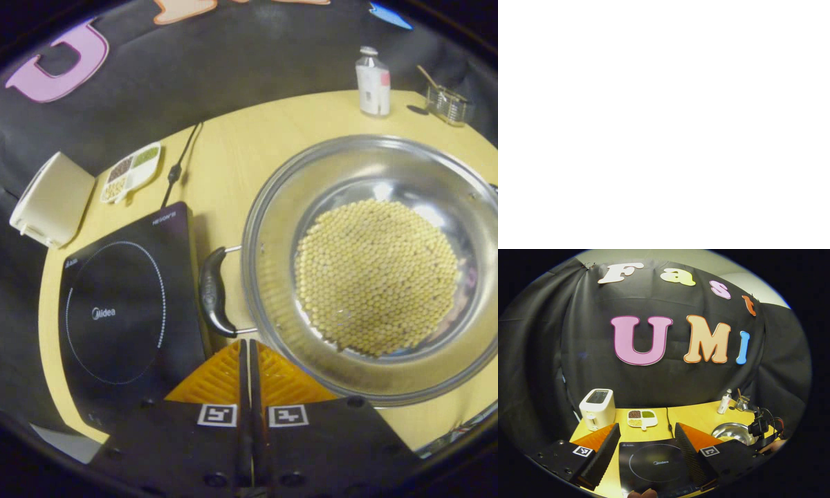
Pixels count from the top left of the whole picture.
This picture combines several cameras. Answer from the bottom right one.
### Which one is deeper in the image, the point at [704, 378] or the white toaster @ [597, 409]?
The point at [704, 378].

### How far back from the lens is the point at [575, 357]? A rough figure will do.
I'd estimate 18 in.

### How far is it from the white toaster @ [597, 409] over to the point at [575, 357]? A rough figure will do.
Around 15 in, point to point.

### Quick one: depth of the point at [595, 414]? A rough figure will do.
The camera is 13 in from the point at [595, 414].

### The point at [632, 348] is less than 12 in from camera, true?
no

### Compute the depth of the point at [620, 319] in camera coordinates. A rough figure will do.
18 in.

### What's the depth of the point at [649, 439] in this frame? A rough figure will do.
Roughly 16 in from the viewpoint.

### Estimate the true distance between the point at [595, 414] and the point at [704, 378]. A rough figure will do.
Around 25 in, point to point.

